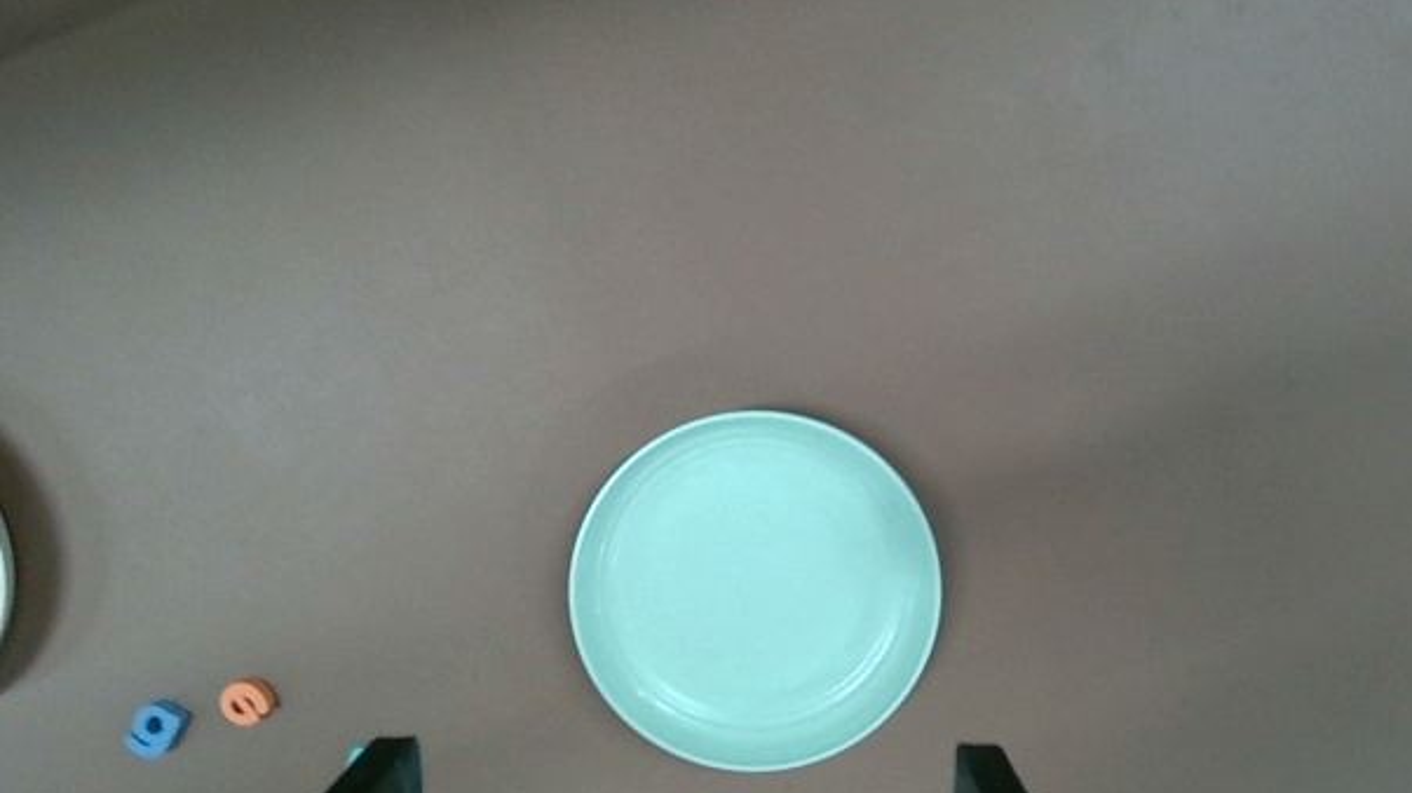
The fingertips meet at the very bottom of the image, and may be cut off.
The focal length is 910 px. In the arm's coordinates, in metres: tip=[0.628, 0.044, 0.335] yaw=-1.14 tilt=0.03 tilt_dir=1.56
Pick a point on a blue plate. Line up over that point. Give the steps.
Blue plate: at (758, 592)
Going straight down, the gripper lands at: (745, 478)
Error right in the picture ≈ 0.007 m
Error up in the picture ≈ -0.064 m
Picture right, in the arm's axes = (cos(yaw), sin(yaw)) = (cos(-1.14), sin(-1.14)) = (0.418, -0.909)
Picture up, in the arm's axes = (-sin(yaw), cos(yaw)) = (0.909, 0.418)
Move = error right * picture right + error up * picture up = 0.007 * (0.418, -0.909) + (-0.064) * (0.909, 0.418) = (-0.055, -0.033) m
Goal = tip + move = (0.628, 0.044) + (-0.055, -0.033) = (0.573, 0.011) m
Distance to move = sqrt((-0.055)^2 + (-0.033)^2) = 0.064 m
Already lined up (within 0.02 m)? 0.064 >= 0.02, so no
